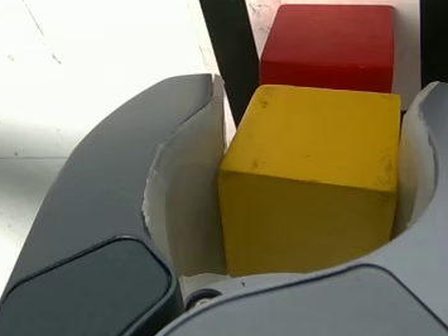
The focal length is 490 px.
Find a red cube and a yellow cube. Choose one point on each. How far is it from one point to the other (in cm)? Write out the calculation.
Red cube: at (330, 48), depth ≈ 15.8 cm
Yellow cube: at (314, 180), depth ≈ 10.6 cm
Gap in the image plane ≈ 3.9 cm
Depth gap = 15.8 - 10.6 = 5.2 cm
Distance = √(gap in the image plane² + depth gap²) = √(3.9² + 5.2²) = 6.5 cm
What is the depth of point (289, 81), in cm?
15.8
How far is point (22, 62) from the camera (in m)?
0.235
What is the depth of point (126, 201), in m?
0.080
